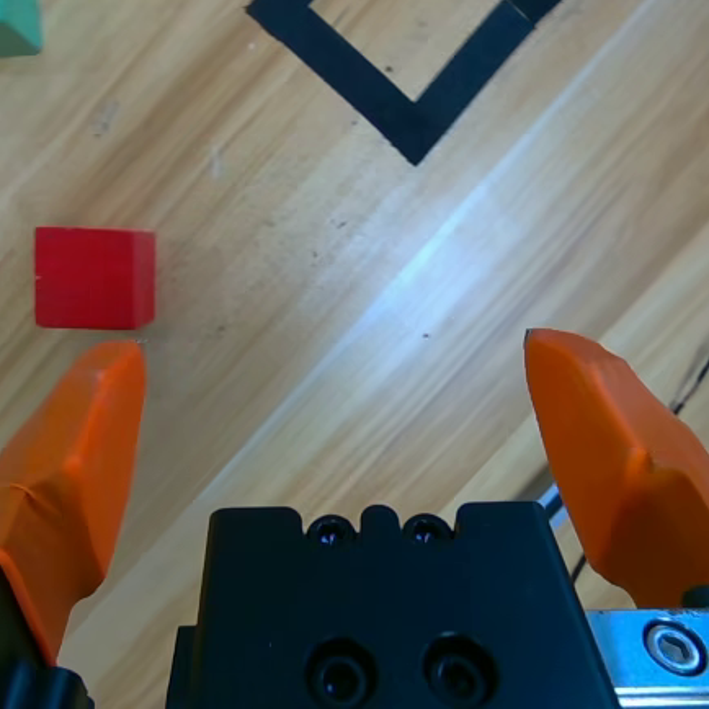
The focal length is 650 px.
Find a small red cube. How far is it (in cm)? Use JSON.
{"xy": [95, 275], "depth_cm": 25.1}
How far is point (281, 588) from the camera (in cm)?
7.1
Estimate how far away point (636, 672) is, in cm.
6.5
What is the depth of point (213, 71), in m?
0.284
